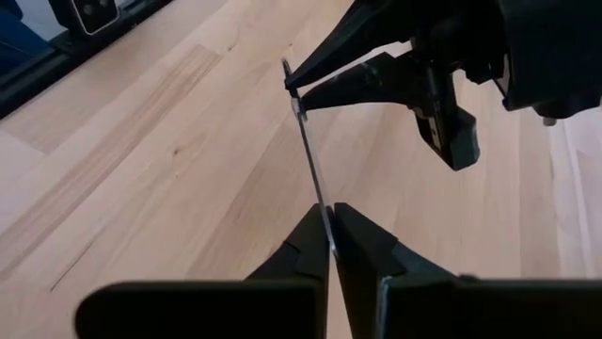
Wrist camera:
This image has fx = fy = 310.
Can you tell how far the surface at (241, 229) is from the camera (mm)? ~247 millimeters
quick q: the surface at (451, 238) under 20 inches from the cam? yep
